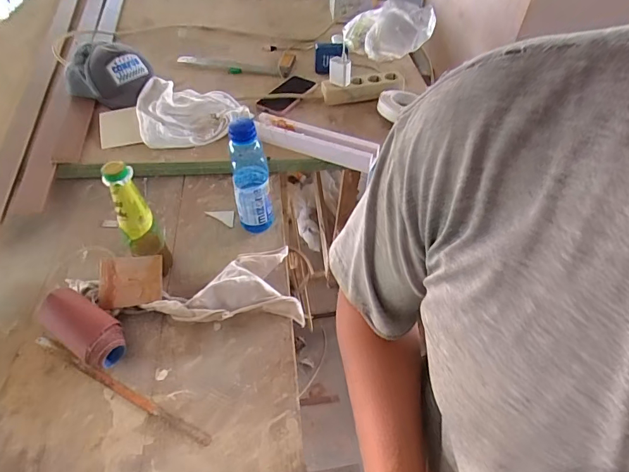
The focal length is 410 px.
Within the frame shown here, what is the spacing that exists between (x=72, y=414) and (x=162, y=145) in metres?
0.527

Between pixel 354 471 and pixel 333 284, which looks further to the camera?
pixel 333 284

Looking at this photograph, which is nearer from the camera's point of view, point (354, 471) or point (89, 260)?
point (354, 471)

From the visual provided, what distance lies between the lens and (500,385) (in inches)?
8.64

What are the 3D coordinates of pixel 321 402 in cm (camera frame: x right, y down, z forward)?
(2.4, 55.2, 135.2)

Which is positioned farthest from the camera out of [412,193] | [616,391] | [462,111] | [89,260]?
[89,260]

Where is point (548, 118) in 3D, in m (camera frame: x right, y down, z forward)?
(0.115, -0.058, 0.202)

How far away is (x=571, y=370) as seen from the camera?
194 mm

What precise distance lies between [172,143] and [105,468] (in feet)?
1.952

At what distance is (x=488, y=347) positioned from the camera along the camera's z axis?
0.730ft

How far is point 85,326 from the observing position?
55.3 centimetres

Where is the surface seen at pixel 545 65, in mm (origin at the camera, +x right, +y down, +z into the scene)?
(115, -84, 202)

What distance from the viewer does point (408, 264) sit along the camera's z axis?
0.956ft

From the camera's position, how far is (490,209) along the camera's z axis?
8.68 inches

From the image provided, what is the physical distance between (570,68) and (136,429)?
0.582 meters

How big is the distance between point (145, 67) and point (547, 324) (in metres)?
1.038

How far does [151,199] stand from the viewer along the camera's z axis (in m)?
0.792

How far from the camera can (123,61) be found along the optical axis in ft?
2.992

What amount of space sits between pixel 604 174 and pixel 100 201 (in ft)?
2.621

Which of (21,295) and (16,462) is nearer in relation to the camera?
(16,462)

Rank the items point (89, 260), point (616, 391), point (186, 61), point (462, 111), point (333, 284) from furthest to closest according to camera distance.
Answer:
point (333, 284)
point (186, 61)
point (89, 260)
point (462, 111)
point (616, 391)

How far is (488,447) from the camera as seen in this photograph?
23.6 cm

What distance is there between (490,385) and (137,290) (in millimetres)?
529
